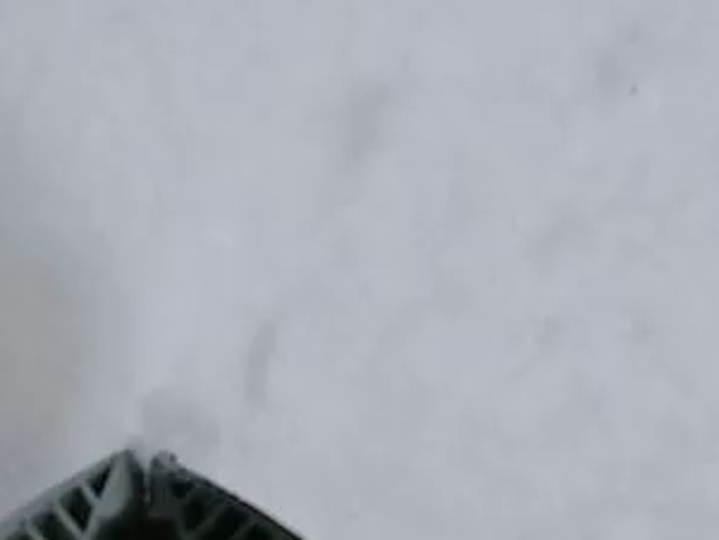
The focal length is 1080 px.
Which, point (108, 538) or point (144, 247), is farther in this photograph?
point (144, 247)

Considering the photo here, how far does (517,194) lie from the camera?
0.483ft

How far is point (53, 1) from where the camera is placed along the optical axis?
0.14 m

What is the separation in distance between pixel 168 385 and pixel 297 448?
2.0 centimetres

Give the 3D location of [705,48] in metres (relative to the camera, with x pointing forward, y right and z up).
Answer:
(0.148, 0.044, 0.028)

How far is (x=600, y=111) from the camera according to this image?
147 mm

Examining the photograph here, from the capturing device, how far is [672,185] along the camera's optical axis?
0.488 ft

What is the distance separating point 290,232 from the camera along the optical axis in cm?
14.5

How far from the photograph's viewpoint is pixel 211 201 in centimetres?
14.3

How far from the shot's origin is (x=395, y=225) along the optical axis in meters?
0.15

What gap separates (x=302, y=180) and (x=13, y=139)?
0.04 m

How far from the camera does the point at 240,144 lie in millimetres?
143

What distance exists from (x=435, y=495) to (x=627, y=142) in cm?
5.3

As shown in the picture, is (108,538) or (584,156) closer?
(108,538)

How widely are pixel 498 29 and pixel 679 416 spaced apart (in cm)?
5.7

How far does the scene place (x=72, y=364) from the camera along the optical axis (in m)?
0.14

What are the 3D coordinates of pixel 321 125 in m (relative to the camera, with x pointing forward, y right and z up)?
(0.144, -0.005, 0.019)

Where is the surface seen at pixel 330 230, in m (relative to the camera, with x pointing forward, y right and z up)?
(0.145, -0.004, 0.005)

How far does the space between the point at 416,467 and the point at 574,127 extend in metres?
0.05

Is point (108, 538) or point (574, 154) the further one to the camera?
point (574, 154)
